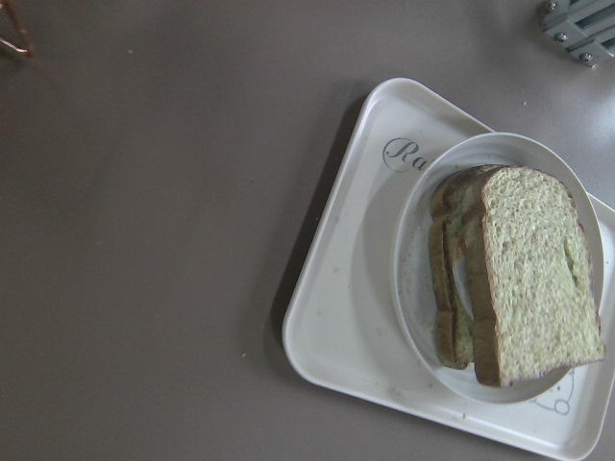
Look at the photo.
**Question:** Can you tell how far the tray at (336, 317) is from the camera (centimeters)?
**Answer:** 31.9 cm

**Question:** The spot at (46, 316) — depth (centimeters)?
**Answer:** 25.8 cm

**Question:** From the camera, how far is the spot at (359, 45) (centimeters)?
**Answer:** 34.4 cm

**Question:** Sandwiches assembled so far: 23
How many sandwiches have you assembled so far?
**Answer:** 23 sandwiches.

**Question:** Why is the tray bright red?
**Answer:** It isn't red; it's white.

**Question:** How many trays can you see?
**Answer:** One.

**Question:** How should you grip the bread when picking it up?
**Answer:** Gently, so it isn't squashed.

